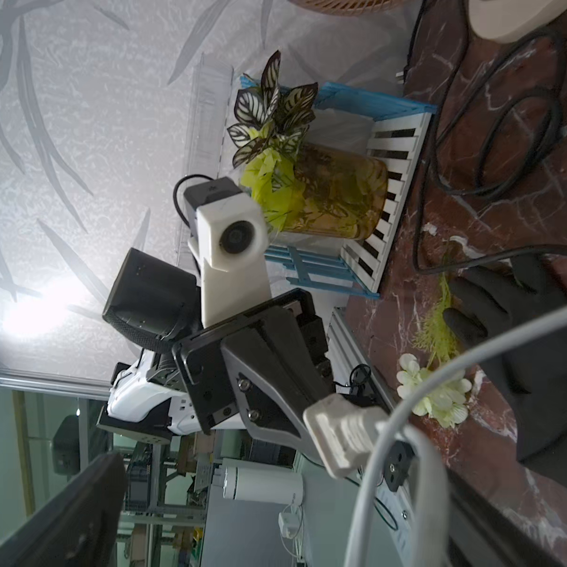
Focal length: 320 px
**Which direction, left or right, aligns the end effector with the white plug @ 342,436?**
right

